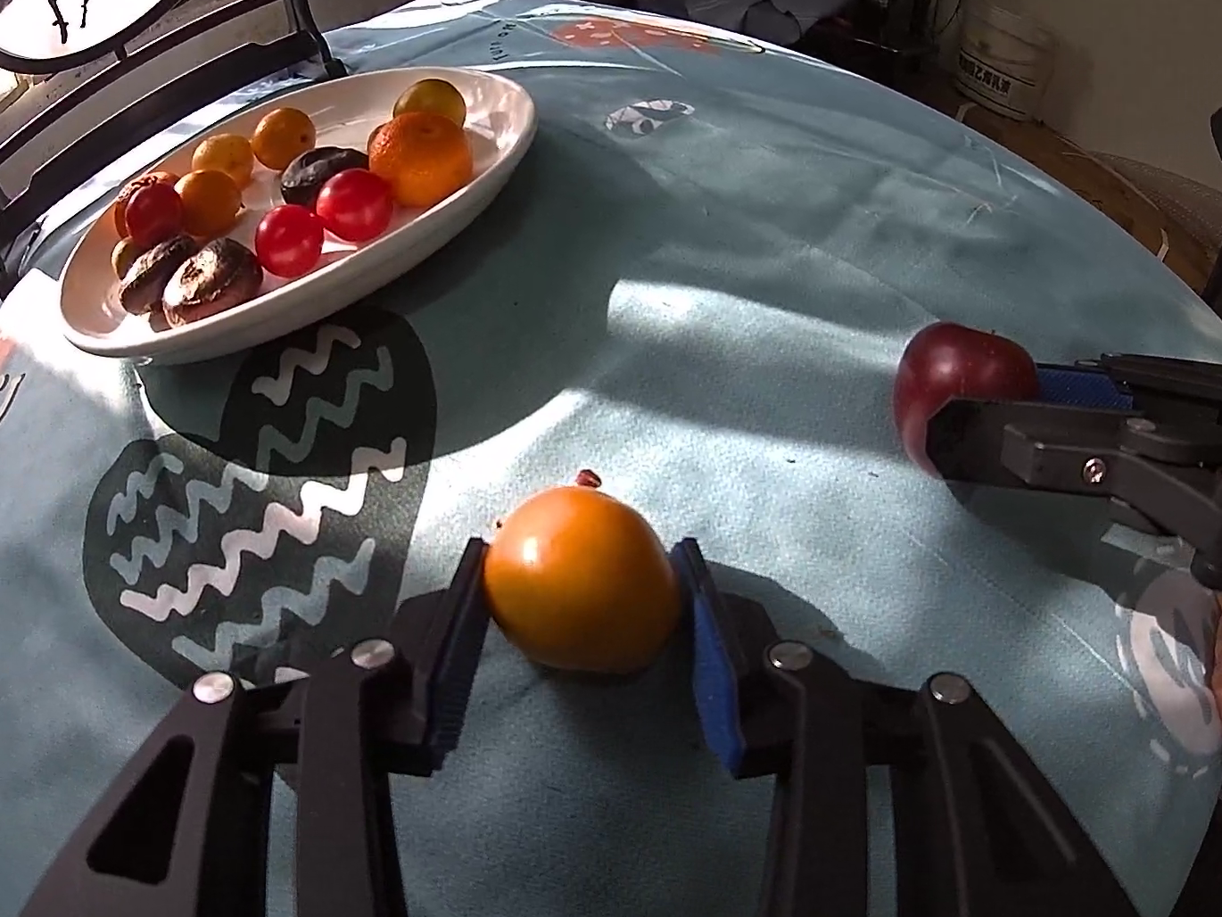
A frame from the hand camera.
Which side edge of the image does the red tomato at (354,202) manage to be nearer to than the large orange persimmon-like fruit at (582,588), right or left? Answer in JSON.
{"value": "left"}
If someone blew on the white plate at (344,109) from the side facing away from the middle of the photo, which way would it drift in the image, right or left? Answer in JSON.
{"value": "right"}
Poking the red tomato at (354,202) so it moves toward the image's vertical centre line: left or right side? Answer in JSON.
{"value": "left"}
